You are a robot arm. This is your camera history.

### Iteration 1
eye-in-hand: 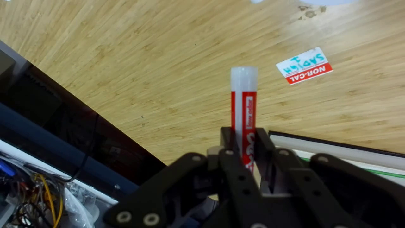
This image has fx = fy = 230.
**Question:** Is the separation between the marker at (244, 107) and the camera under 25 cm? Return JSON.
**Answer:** {"value": true}

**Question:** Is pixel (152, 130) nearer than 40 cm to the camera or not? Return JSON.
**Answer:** {"value": false}

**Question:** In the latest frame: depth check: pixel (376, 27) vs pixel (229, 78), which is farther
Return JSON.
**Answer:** {"value": "pixel (229, 78)"}

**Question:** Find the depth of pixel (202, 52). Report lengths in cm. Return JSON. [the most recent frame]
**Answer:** {"value_cm": 30.3}


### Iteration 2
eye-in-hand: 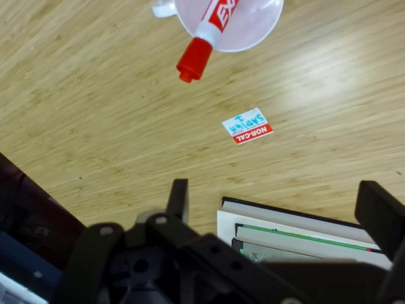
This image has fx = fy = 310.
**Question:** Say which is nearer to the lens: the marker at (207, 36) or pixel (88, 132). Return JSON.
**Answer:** {"value": "marker at (207, 36)"}

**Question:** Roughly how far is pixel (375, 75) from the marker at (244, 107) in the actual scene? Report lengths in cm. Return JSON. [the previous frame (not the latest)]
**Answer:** {"value_cm": 19.3}

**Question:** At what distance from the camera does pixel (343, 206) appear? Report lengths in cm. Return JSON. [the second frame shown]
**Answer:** {"value_cm": 41.6}

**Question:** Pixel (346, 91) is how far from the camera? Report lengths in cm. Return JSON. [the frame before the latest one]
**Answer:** {"value_cm": 28.3}

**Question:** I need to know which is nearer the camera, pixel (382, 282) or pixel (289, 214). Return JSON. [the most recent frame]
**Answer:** {"value": "pixel (382, 282)"}

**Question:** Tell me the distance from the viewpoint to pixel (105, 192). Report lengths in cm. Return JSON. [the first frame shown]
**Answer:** {"value_cm": 66.5}

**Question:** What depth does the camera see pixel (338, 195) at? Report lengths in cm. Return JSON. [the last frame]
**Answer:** {"value_cm": 40.3}

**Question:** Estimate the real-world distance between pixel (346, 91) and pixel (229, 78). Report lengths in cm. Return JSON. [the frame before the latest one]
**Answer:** {"value_cm": 14.5}

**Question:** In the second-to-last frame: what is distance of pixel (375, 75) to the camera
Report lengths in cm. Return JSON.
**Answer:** {"value_cm": 25.3}

